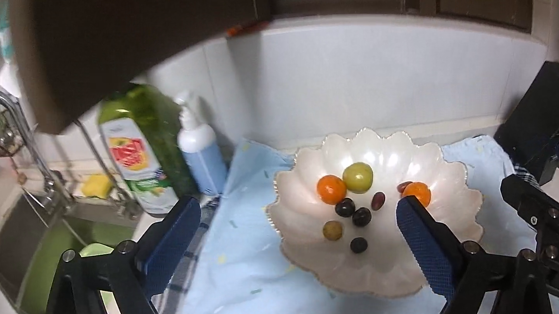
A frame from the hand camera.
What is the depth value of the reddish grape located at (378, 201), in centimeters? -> I'd estimate 32.6 cm.
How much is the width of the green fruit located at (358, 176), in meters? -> Maybe 0.047 m.
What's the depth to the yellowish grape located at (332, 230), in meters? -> I'd estimate 0.285 m.
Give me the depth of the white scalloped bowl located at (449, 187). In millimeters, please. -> It's roughly 294 mm from the lens.
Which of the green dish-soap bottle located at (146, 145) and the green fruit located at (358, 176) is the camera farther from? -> I'd go with the green fruit.
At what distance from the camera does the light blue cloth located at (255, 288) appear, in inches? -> About 9.4 in from the camera.
